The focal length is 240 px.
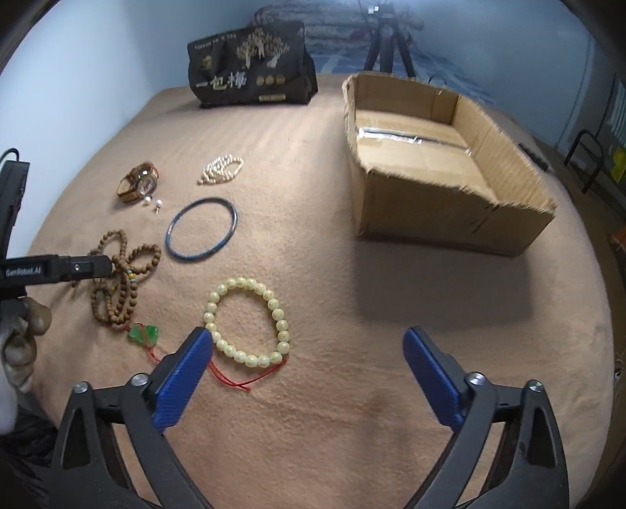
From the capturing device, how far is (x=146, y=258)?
18.7 centimetres

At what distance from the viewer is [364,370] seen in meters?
0.132

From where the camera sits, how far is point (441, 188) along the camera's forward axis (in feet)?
0.373

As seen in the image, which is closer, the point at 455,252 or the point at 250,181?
the point at 455,252

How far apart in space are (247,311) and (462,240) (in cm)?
16.4

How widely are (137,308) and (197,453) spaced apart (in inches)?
4.86

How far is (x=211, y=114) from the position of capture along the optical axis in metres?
0.342

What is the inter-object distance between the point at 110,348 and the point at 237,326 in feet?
0.410

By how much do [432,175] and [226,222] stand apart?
0.671ft

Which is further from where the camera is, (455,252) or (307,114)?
(307,114)

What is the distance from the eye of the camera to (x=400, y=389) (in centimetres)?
12.3

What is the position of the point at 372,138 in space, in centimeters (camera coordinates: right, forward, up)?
(7.5, 25.0, 14.3)

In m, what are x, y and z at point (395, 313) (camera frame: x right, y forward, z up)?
(0.057, 0.148, -0.035)

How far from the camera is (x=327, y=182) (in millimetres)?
217

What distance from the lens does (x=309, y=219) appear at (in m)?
0.193

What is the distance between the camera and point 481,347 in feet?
0.421

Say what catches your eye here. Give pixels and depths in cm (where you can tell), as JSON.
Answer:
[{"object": "dark bangle", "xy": [169, 235]}, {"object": "tripod", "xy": [387, 43]}, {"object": "green pendant", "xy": [144, 334], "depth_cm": 14.8}, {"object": "cardboard box", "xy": [442, 219], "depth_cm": 13.8}, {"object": "watch", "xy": [139, 182], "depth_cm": 22.2}, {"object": "black printed bag", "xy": [254, 67], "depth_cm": 29.2}]

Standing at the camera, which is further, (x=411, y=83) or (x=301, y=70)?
(x=301, y=70)
